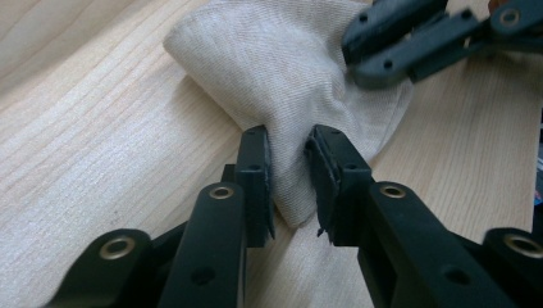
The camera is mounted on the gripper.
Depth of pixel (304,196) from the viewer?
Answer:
Approx. 0.094 m
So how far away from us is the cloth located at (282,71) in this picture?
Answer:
Approx. 0.090 m
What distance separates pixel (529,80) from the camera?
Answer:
Approx. 0.189 m
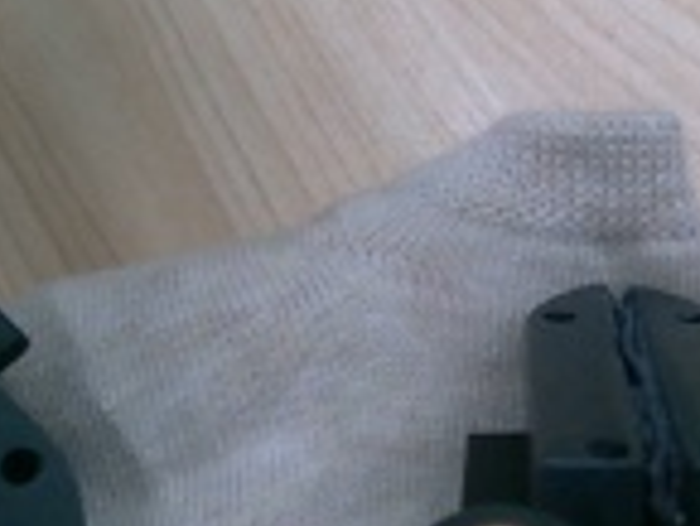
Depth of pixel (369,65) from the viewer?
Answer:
Approx. 0.155 m
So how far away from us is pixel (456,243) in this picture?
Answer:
Approx. 0.099 m
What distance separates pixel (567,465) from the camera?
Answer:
Approx. 0.071 m
